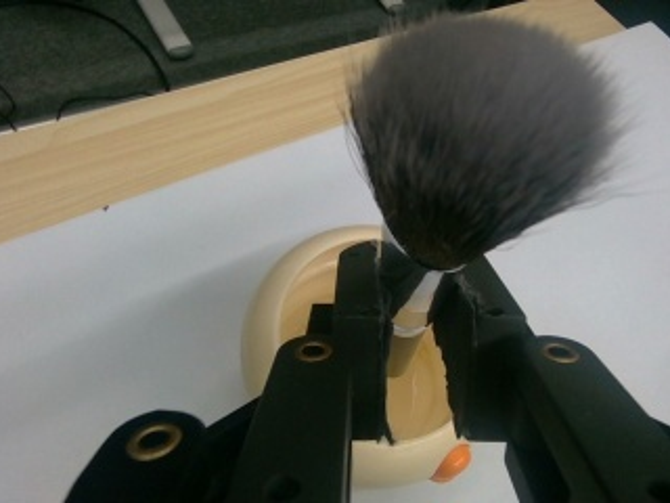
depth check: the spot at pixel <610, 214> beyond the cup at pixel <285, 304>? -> Yes.
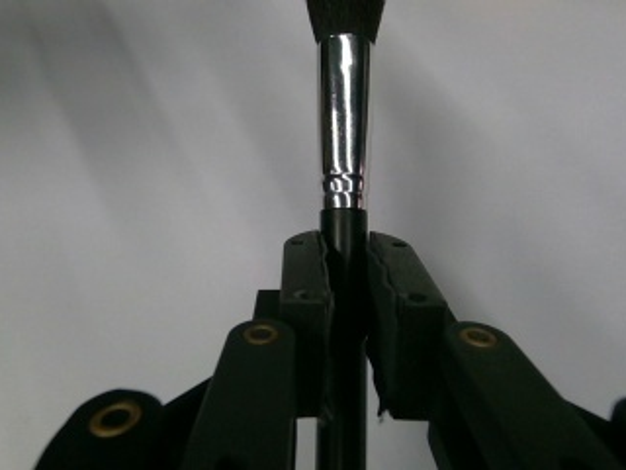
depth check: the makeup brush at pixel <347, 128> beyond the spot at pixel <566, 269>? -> No.
